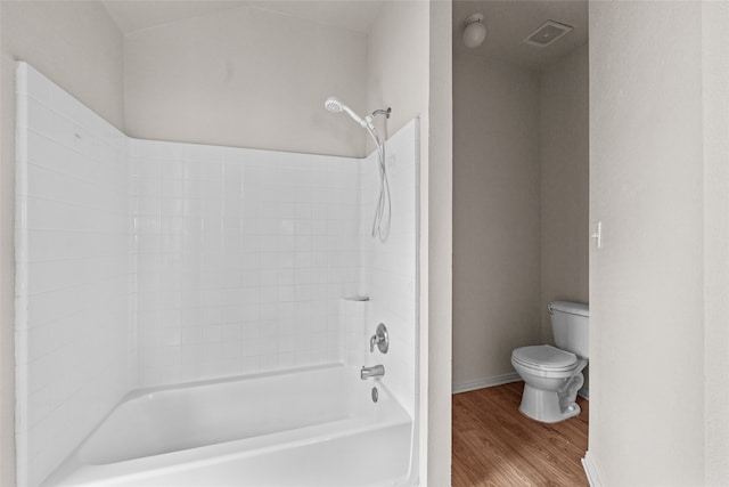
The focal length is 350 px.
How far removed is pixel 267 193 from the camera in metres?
2.04

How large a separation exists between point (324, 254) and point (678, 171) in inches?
64.8

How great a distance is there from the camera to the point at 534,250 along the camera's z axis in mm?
2918

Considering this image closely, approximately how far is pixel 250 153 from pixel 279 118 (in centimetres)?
28

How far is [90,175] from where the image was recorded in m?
1.47

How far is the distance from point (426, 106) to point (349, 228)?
96 cm

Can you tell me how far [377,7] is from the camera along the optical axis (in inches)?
78.0

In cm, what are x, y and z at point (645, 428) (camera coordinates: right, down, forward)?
(93, 61, 117)

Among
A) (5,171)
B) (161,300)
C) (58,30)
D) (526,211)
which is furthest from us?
(526,211)

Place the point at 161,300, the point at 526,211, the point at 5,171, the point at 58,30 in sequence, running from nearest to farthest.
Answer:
the point at 5,171
the point at 58,30
the point at 161,300
the point at 526,211

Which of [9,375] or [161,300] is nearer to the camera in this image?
[9,375]

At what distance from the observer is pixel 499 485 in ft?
5.45

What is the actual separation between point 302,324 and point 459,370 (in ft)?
4.47

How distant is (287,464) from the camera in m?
1.29

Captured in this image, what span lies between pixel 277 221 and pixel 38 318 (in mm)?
1126

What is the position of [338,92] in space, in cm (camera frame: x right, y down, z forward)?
(-16, -93, 218)

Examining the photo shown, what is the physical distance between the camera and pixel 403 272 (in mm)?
1631

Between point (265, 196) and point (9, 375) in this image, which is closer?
point (9, 375)

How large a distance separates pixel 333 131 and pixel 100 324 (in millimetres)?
1557

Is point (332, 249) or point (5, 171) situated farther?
point (332, 249)

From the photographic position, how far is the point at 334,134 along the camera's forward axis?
7.16 ft

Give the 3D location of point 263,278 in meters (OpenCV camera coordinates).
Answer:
(-0.58, 0.20, 2.03)

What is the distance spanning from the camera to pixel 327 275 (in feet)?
7.10
